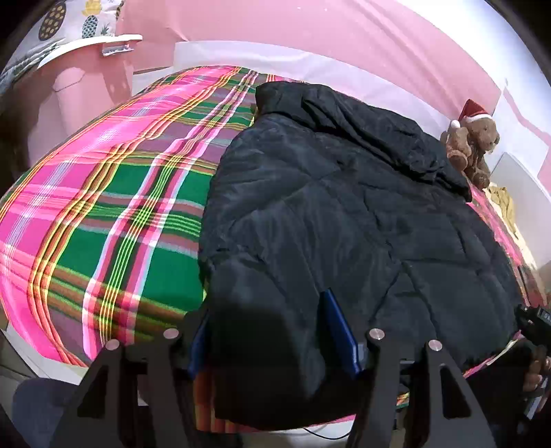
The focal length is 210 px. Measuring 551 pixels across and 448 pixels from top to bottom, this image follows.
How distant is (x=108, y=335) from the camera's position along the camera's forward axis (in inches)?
3.05

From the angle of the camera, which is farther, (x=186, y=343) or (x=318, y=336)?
(x=318, y=336)

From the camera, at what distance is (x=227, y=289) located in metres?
0.094

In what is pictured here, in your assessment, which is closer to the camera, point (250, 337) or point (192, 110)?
point (250, 337)

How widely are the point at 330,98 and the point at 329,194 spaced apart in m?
0.221

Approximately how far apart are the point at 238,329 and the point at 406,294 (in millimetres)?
119

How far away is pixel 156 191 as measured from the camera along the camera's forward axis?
0.144 meters

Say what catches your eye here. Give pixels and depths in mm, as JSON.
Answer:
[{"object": "plaid bed cover", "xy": [103, 206], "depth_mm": 125}]

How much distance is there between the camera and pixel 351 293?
0.120m

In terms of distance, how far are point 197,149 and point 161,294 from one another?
15.7 centimetres

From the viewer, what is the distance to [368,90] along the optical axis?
713 mm

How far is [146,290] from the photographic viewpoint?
100mm

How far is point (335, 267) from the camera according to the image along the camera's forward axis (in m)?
0.124

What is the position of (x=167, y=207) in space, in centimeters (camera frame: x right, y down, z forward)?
(-7.5, -2.1, 13.7)

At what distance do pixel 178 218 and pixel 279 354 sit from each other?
0.106m

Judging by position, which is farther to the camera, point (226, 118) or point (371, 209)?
point (226, 118)

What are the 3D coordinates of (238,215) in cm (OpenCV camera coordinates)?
(-1.9, -1.2, 12.1)

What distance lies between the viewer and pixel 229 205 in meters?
0.124
